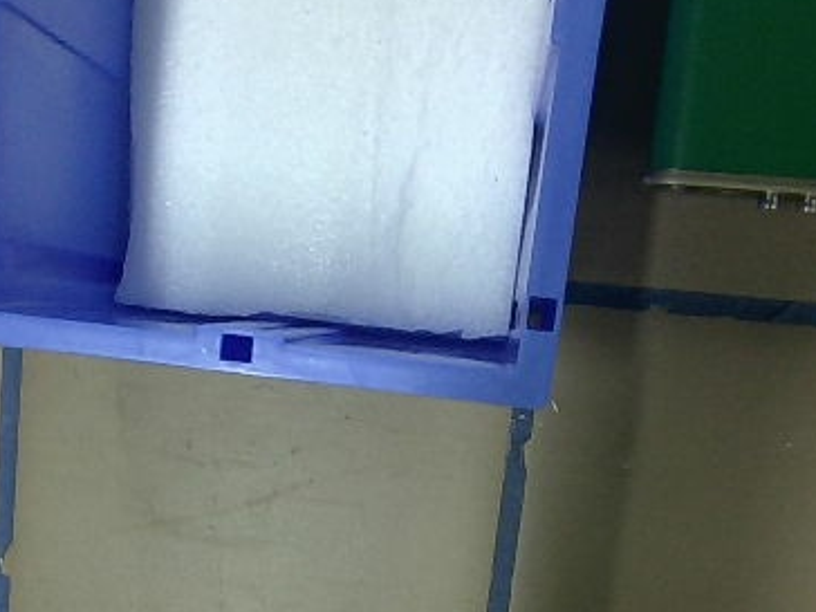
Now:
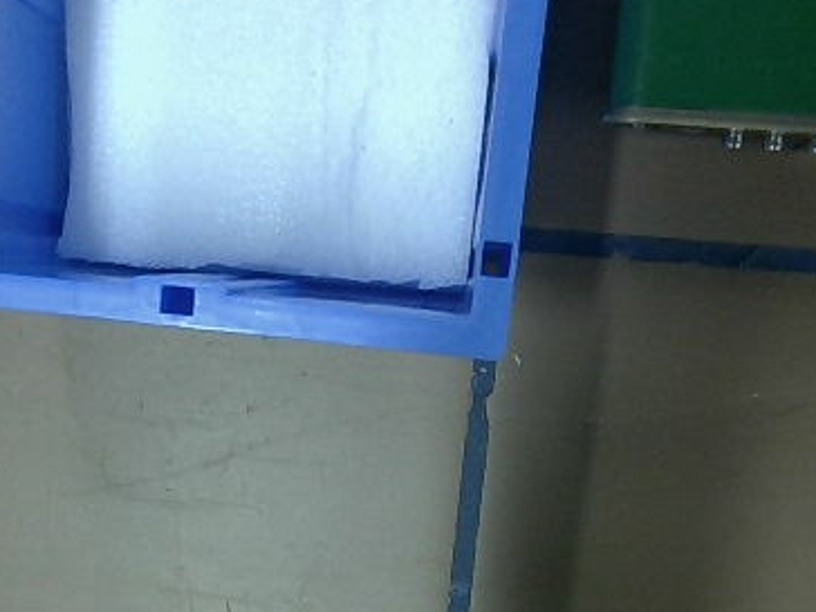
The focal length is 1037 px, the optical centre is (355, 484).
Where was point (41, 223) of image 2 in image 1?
[102, 271]
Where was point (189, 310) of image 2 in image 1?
[247, 357]
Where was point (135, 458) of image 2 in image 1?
[182, 496]
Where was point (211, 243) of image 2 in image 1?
[263, 292]
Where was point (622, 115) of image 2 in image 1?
[661, 177]
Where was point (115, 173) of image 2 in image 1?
[173, 224]
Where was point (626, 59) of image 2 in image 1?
[666, 124]
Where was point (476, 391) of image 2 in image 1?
[514, 437]
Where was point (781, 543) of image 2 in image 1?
[812, 591]
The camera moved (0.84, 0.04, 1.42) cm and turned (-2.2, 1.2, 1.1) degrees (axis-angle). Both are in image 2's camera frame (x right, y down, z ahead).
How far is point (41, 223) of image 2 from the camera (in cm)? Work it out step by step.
Match in image 1: (102, 271)
Lens distortion: small
With the camera's turn undone = (102, 271) rotated by (2.2, -1.2, -1.1) degrees = (72, 233)
Shift in x = 72 - 41 = 31 px
Pixels from centre = 72 - 355 = -283 px
Depth = (focal length × move right - pixels from centre × move ahead) / shift = (1037 × 0.84 - (-283) × 1.42) / 31 = (871.08 - (-401.86)) / 31 = 1272.94 / 31 = 41.1 cm
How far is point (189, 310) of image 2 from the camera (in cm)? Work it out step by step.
Match in image 1: (247, 357)
Lens distortion: small
With the camera's turn undone = (247, 357) rotated by (2.2, -1.2, -1.1) degrees = (222, 318)
Shift in x = 222 - 189 = 33 px
Pixels from centre = 222 - 355 = -133 px
Depth = (focal length × move right - pixels from centre × move ahead) / shift = (1037 × 0.84 - (-133) × 1.42) / 33 = (871.08 - (-188.86)) / 33 = 1059.94 / 33 = 32.1 cm
